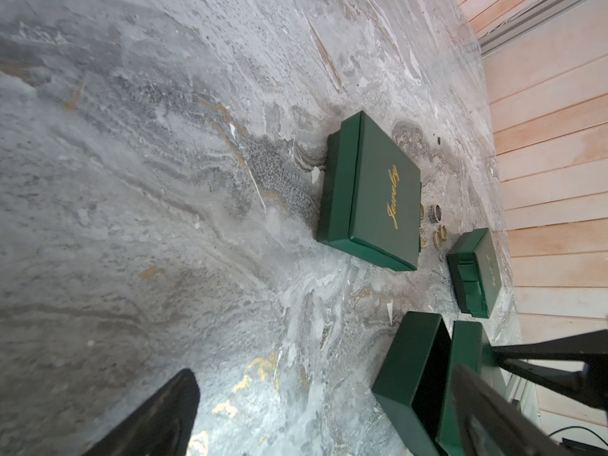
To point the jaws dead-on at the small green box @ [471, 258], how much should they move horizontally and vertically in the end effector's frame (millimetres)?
175 mm to the right, then 74 mm down

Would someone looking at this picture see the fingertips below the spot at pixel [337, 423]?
No

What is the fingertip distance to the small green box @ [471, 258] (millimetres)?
Approximately 273 mm

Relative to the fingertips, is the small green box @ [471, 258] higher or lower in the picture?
Higher

